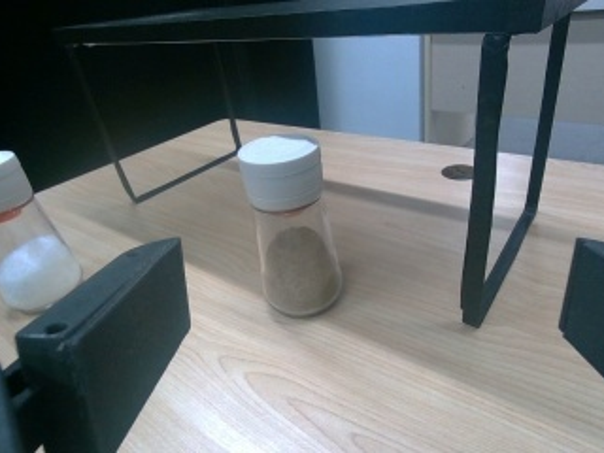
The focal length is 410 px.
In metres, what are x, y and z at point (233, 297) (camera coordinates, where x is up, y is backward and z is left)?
(-0.075, -0.443, 0.072)

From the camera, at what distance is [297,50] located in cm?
177.4

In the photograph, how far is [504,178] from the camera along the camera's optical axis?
0.604 m

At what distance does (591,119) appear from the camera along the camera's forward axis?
4.984ft

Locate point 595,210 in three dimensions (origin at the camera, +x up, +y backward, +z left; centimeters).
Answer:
(2.0, -48.3, -36.9)

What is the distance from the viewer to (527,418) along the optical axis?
0.266 metres

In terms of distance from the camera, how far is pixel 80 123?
1158 millimetres

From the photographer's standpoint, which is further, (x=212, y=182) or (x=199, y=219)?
(x=212, y=182)

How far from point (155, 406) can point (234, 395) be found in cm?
6.2

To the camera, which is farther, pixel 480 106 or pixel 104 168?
pixel 104 168

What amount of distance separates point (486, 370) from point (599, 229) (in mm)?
268

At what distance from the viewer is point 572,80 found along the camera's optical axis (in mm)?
1488

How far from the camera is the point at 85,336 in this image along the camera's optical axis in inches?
2.52

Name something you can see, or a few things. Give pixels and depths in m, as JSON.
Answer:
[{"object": "shelf leg", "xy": [487, 178], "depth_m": 0.261}, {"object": "pepper shaker", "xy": [293, 227], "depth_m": 0.344}, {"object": "salt shaker", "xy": [10, 231], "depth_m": 0.420}]

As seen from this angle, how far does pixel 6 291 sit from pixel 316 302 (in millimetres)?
323

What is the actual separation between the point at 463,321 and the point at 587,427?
120mm

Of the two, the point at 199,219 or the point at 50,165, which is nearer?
the point at 199,219

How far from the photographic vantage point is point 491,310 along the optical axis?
36.5cm
